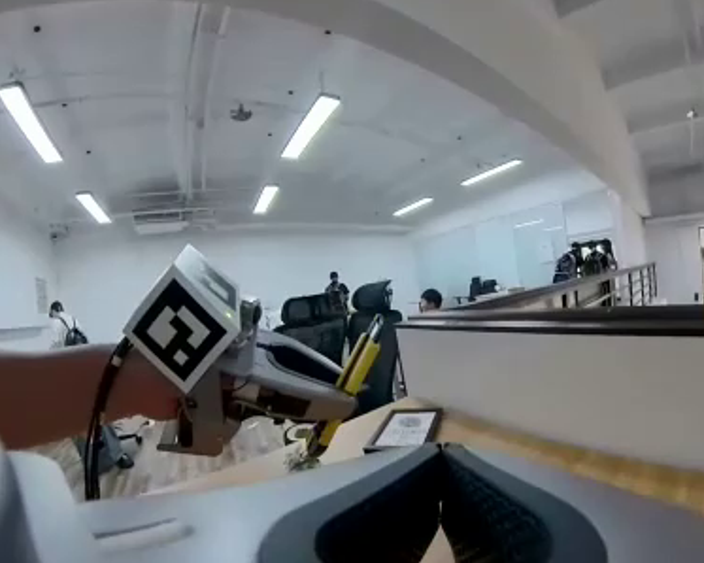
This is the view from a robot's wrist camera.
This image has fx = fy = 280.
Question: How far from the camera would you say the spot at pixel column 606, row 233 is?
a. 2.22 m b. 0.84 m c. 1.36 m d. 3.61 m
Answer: d. 3.61 m

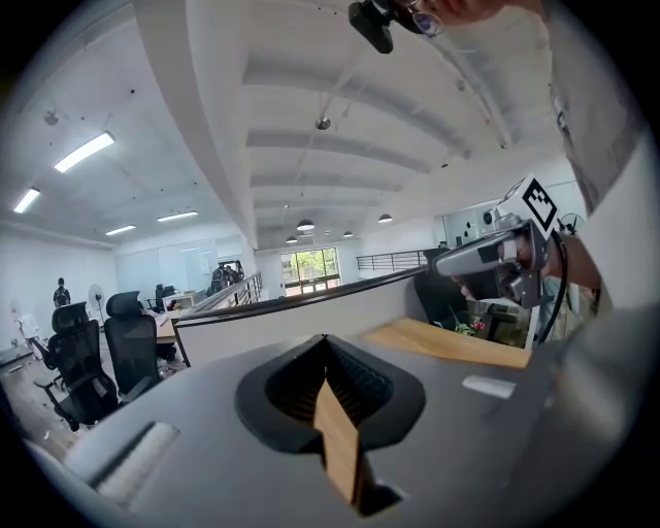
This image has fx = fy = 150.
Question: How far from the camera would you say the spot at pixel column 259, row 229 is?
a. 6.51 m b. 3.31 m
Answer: a. 6.51 m

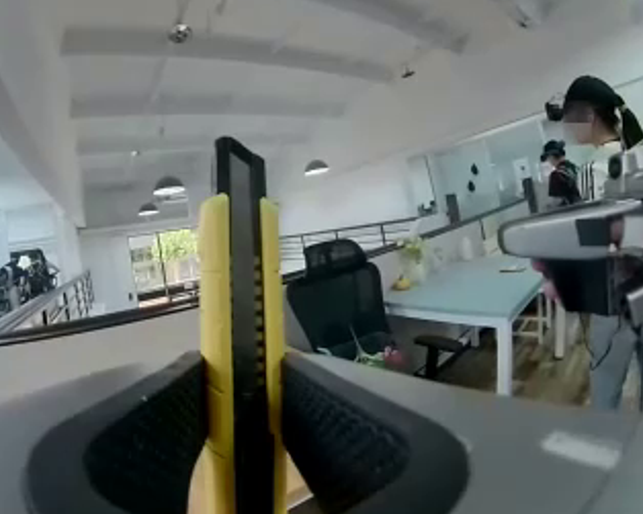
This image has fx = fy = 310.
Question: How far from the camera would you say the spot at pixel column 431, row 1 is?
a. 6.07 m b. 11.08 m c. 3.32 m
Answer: c. 3.32 m

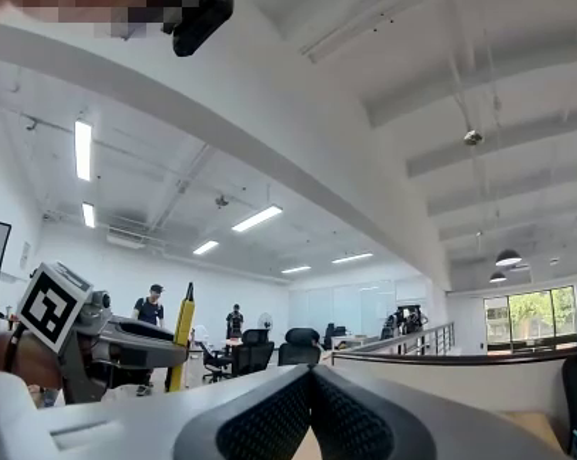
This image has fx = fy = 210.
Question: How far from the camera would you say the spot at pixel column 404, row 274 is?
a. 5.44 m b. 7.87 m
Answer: a. 5.44 m

